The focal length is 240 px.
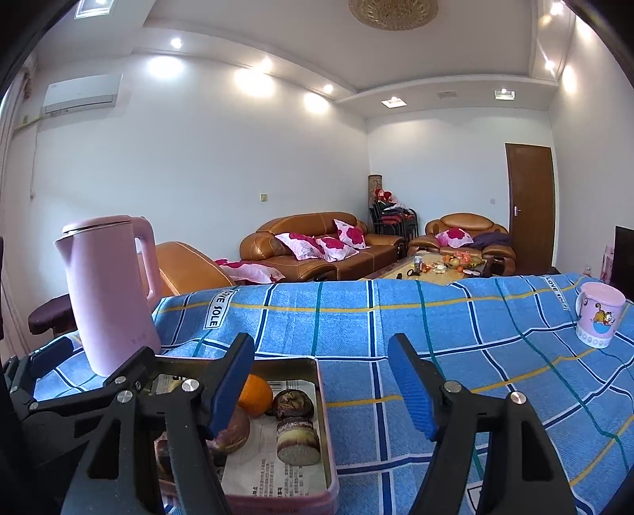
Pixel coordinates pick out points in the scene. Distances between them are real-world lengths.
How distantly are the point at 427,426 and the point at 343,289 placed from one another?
1.021 feet

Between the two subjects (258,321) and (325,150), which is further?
(325,150)

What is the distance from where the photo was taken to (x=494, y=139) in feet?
9.121

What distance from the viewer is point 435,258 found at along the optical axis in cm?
202.0

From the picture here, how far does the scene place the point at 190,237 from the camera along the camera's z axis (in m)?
2.066

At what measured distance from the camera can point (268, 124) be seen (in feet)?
8.341

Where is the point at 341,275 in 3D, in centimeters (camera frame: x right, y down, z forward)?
(19.7, 2.4, 222.5)

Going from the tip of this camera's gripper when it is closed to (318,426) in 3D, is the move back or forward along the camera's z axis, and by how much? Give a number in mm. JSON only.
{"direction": "forward", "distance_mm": 57}

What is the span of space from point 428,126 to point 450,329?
14.689 feet

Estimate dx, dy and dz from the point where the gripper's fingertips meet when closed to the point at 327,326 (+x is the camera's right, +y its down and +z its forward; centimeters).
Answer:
(1.0, 3.8, 20.7)

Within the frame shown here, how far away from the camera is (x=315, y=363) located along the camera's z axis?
0.225m

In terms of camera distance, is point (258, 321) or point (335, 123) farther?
point (335, 123)

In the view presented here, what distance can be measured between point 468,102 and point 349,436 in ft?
15.054

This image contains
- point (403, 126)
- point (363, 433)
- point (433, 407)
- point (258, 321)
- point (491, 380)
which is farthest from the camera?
point (403, 126)

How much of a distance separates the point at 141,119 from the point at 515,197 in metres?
4.966

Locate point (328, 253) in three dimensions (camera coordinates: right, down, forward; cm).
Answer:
(8.5, -19.2, 243.5)

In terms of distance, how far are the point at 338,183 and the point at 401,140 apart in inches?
63.08

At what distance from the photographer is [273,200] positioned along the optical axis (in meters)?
2.759

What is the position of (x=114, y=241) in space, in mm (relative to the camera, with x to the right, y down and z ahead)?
(-263, -40, 228)

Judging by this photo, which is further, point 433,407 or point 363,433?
point 363,433

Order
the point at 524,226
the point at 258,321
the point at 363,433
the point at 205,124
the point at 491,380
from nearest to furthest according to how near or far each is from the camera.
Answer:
the point at 363,433
the point at 491,380
the point at 258,321
the point at 205,124
the point at 524,226

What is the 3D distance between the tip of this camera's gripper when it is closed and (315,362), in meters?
0.108

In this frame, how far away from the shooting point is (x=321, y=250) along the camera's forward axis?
2.402 meters

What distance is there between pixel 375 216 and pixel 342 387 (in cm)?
393.7

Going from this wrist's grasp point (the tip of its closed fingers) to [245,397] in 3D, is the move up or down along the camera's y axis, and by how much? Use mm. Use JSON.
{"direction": "down", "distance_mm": 73}

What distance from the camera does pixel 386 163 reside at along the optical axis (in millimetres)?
4106

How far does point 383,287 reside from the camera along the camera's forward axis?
36.7cm
